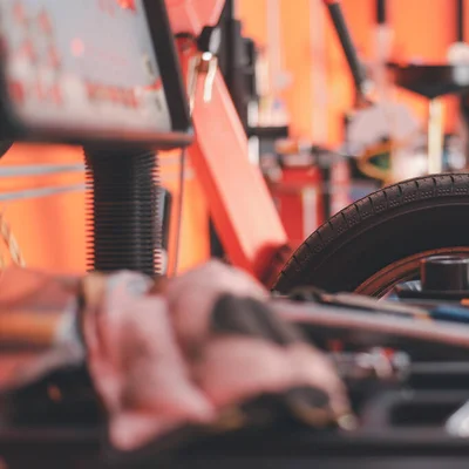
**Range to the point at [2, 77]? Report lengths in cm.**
Roughly 145.9 centimeters.

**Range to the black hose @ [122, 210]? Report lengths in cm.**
Roughly 215.9 centimeters.

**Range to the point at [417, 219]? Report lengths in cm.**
Roughly 192.0 centimeters.

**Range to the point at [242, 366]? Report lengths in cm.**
Roughly 122.4 centimeters.

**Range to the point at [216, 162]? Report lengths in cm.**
Roughly 309.1 centimeters.

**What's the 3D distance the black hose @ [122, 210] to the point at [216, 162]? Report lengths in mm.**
Roughly 945 millimeters.

